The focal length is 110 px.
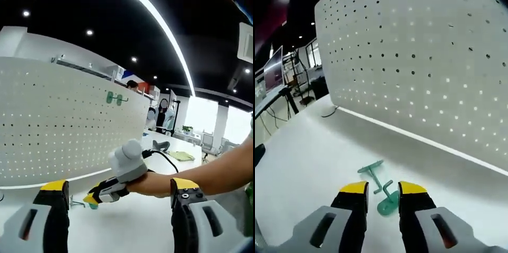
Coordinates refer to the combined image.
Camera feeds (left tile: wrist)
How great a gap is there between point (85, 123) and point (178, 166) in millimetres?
677

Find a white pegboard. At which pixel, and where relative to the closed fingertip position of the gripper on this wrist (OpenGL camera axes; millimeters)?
(52,122), offset (-187, 67, -131)

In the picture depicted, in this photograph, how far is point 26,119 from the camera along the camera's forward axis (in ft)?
0.63

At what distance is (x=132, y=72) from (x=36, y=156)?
4.51 metres

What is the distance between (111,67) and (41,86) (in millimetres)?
3127

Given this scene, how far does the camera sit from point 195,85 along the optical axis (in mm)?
4017

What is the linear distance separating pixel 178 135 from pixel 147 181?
10.939 feet

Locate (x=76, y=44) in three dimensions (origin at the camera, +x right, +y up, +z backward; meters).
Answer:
(-1.276, 2.197, -2.141)

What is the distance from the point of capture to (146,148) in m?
0.96

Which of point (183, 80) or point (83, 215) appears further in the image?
point (183, 80)

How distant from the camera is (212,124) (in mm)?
4348

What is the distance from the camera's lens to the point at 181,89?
16.960 feet

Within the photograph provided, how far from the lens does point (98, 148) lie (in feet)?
1.33

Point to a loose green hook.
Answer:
(92, 205)

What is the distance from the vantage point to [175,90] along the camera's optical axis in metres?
5.34

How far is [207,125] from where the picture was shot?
452.2 centimetres

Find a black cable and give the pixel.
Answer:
(162, 155)

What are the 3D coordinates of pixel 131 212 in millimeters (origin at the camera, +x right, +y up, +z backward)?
(20, -256, -261)

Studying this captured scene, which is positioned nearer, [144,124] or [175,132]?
[144,124]

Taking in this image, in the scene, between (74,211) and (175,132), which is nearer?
(74,211)
